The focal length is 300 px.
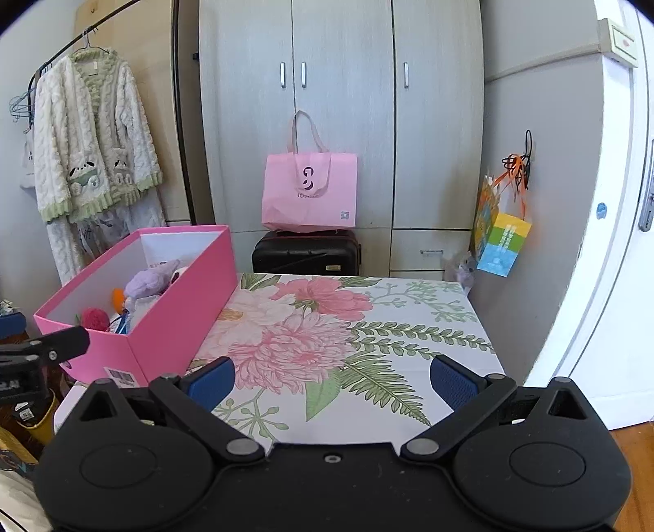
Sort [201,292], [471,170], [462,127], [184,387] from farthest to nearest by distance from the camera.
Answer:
[471,170], [462,127], [201,292], [184,387]

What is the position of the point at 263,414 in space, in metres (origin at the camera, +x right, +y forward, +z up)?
(-0.072, 0.299, -0.133)

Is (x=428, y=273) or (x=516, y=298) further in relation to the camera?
(x=428, y=273)

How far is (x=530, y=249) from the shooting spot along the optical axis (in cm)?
70.1

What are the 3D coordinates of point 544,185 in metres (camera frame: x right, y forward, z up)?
(0.550, 0.610, 0.269)

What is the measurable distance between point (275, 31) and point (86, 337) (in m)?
1.110

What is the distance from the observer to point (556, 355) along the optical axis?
625 mm

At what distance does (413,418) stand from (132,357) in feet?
0.960

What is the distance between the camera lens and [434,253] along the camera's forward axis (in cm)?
121.0

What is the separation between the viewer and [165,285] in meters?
0.381

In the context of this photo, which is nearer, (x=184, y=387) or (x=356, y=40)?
(x=184, y=387)

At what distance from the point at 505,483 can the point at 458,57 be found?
4.005ft

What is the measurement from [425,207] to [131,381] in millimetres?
1102

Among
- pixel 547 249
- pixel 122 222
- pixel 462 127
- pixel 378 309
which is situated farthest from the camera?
pixel 122 222

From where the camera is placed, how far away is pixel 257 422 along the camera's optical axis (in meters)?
0.290

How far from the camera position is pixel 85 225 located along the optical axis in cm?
116.9

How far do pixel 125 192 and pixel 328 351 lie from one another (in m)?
1.057

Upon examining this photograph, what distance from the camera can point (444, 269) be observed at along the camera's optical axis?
4.080 feet

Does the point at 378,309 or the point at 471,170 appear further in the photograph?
the point at 471,170

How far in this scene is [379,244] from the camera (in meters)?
1.193

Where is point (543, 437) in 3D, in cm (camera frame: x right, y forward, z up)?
(4.8, 5.1, -3.4)

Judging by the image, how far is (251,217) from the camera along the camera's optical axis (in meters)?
1.134

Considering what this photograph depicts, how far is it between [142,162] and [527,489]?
1316 millimetres
